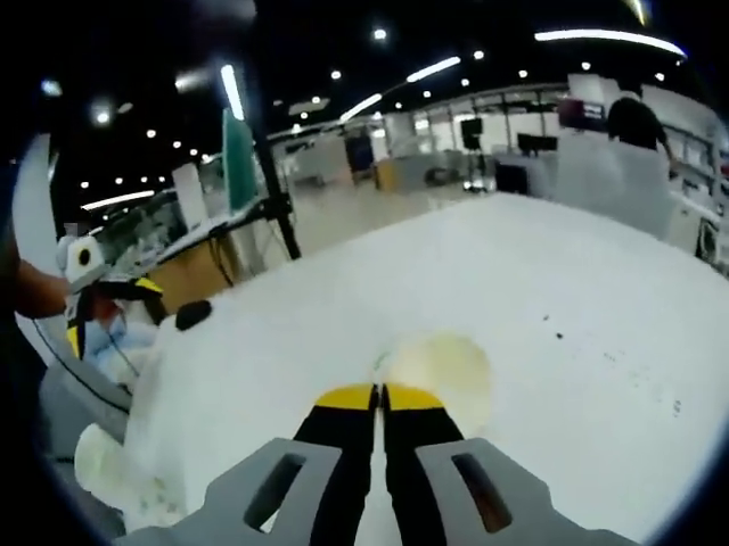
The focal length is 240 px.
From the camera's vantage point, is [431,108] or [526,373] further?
[431,108]

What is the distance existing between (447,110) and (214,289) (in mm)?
5977

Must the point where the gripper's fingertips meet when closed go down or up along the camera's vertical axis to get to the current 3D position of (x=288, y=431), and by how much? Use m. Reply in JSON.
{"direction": "down", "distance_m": 0.095}

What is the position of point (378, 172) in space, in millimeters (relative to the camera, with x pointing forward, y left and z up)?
(5281, -49, 2437)

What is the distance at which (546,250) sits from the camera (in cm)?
39.1

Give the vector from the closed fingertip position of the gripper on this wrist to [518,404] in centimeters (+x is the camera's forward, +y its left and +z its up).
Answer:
(4.1, -11.7, -6.1)

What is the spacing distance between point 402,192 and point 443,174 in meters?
1.103

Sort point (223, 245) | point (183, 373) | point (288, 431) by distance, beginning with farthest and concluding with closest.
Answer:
point (223, 245) > point (183, 373) > point (288, 431)

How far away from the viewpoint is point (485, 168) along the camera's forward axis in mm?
4643

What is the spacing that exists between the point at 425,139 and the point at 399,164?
3.646 feet

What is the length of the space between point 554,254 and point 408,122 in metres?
6.191

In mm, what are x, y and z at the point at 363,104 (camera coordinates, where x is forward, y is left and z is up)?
(4861, 315, 4270)

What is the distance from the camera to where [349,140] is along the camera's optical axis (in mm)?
5418

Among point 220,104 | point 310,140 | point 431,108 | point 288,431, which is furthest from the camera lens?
point 310,140

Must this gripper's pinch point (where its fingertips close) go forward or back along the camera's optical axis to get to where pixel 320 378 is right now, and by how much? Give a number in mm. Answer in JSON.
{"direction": "forward", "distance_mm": 118}

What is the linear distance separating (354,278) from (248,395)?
0.271m

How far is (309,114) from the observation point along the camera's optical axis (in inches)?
192.98

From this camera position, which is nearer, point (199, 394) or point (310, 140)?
point (199, 394)

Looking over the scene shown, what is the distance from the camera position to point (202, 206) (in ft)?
17.596

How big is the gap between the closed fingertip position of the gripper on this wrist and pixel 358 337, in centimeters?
17.3

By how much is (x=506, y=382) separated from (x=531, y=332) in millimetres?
81

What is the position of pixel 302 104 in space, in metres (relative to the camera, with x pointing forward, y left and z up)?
(4.259, 1.683, 3.915)

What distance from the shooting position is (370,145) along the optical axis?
5.465 metres

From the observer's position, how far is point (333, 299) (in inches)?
15.03

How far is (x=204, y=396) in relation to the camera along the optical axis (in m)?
0.225

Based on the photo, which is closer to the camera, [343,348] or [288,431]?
[288,431]

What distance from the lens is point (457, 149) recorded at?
498.3cm
